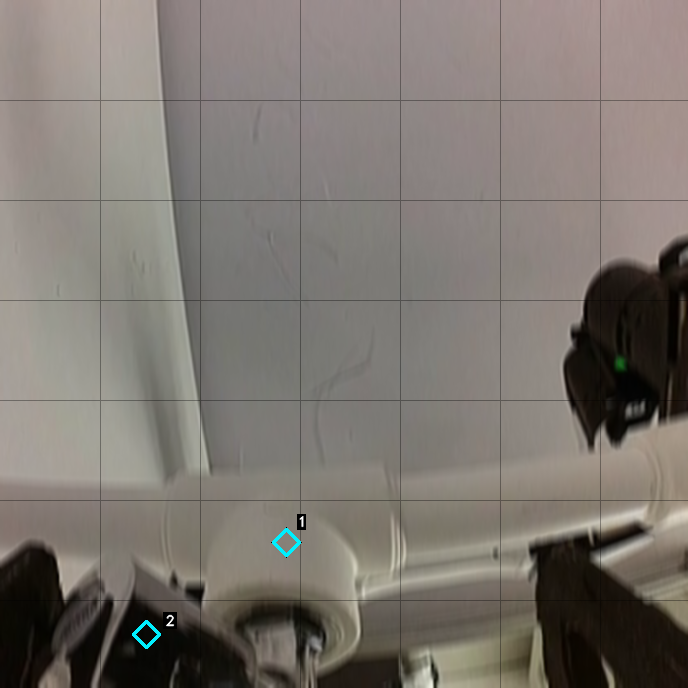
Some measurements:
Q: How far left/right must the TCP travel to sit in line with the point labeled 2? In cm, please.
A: 2.5 left
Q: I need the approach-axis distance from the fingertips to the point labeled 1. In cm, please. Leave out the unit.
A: 2.2
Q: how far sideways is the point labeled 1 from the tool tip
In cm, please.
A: 0.4 left
